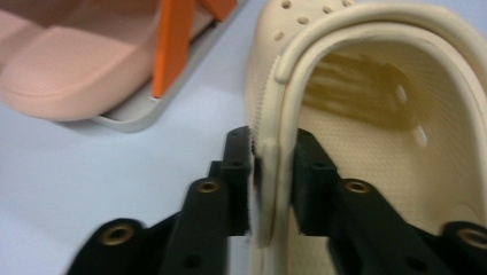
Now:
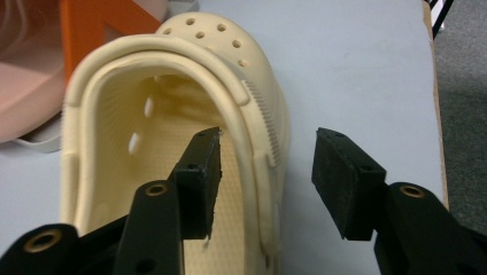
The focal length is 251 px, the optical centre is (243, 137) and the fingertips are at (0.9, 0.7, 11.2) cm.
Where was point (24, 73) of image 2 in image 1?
[104, 41]
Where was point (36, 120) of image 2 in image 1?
[120, 96]
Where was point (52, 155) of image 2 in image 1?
[133, 136]
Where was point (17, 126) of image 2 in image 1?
[103, 101]
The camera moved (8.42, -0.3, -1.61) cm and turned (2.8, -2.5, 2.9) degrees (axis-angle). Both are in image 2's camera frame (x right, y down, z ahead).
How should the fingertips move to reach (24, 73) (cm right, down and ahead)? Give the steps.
In image 1: (104, 41)
Lens distortion: small
With the camera's turn undone = (104, 41) rotated by (-2.8, 2.5, -2.9) degrees = (116, 63)
Parallax in x = 116 - 24 = 92 px
Pixels from centre = 116 - 243 = -127 px
Depth = (focal length × move right - pixels from centre × move ahead) / parallax = (251 × 8.42 - (-127) × (-1.61)) / 92 = (2113.42 - 204.47) / 92 = 1908.95 / 92 = 20.7 cm
Right of the camera ≈ -18.2 cm
Down from the camera ≈ -5.3 cm
Offset = (right, down, depth) - fingertips = (-18.2, -5.3, 20.7) - (0.9, 0.7, 11.2) = (-19.1, -6.0, 9.5) cm
Is that point where the fingertips would close? no
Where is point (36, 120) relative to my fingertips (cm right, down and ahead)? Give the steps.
In image 1: (120, 96)
Lens distortion: small
With the camera's turn undone = (120, 96) rotated by (-2.8, 2.5, -2.9) degrees = (132, 115)
Parallax in x = 132 - 36 = 96 px
Pixels from centre = 132 - 243 = -111 px
Depth = (focal length × move right - pixels from centre × move ahead) / parallax = (251 × 8.42 - (-111) × (-1.61)) / 96 = (2113.42 - 178.71) / 96 = 1934.71 / 96 = 20.2 cm
Right of the camera ≈ -16.9 cm
Down from the camera ≈ -1.3 cm
Offset = (right, down, depth) - fingertips = (-16.9, -1.3, 20.2) - (0.9, 0.7, 11.2) = (-17.8, -2.0, 9.0) cm
Is that point where the fingertips would close? no
